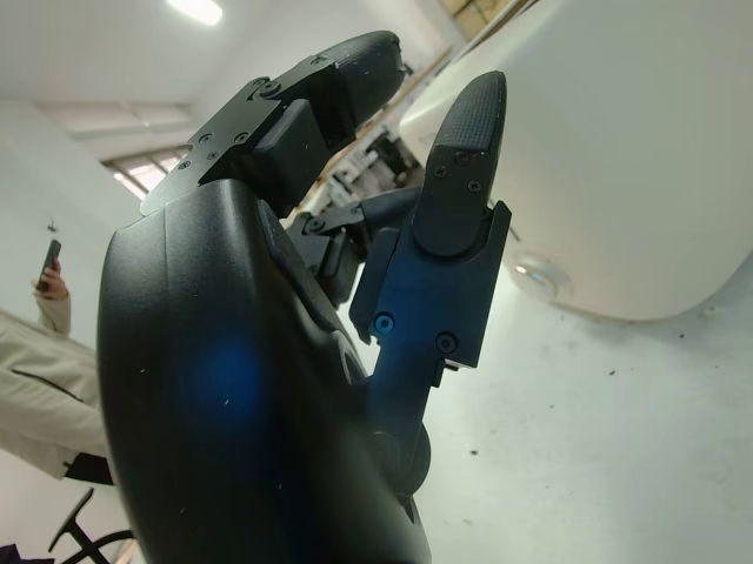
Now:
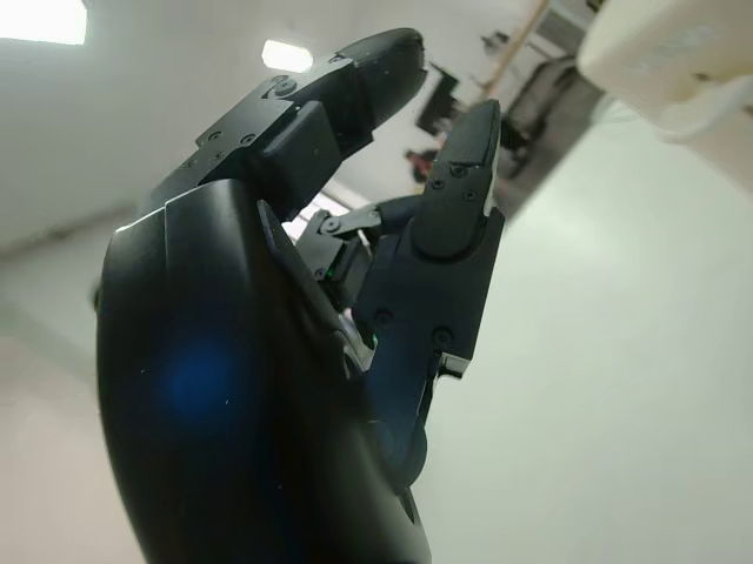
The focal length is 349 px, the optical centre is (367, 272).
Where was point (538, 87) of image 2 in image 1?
hidden
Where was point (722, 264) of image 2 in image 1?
hidden
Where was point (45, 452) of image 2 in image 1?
out of view
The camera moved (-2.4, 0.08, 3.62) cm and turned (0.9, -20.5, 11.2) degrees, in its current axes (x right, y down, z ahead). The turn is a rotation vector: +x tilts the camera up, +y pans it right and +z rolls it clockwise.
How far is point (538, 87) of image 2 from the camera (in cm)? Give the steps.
In image 1: hidden, so can't triangulate
Depth ≈ 282.6 cm
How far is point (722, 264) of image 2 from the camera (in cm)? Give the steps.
In image 1: hidden, so can't triangulate
Depth ≈ 22.1 cm
